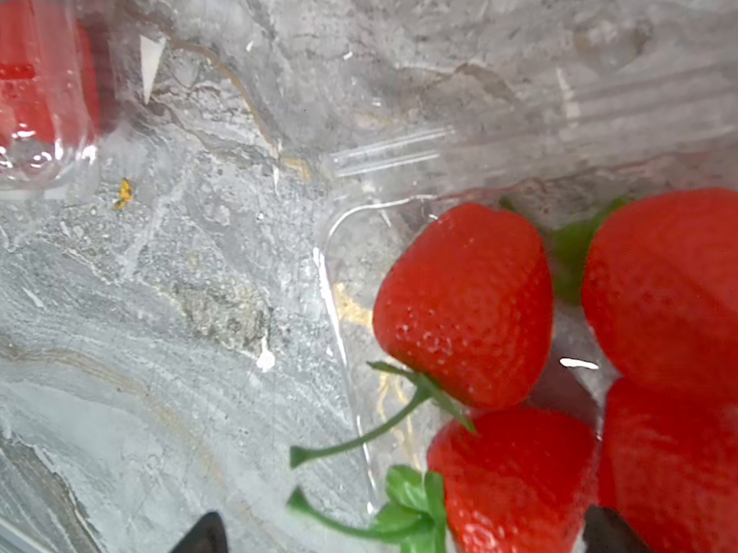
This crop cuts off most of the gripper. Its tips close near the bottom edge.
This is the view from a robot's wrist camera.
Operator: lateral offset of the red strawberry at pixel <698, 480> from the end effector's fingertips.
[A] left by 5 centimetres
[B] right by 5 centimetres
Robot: B
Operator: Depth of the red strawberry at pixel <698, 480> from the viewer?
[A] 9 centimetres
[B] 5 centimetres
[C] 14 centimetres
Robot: A
